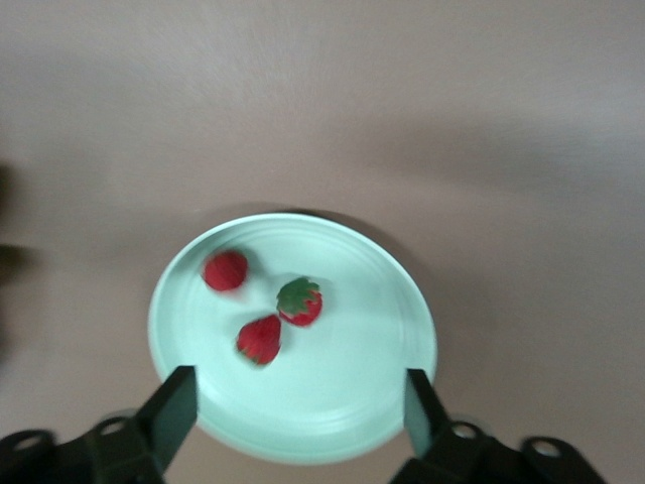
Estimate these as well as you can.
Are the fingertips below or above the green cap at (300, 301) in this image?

Below.

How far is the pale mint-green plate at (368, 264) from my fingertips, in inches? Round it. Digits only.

5

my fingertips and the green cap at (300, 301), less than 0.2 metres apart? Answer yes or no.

Yes.

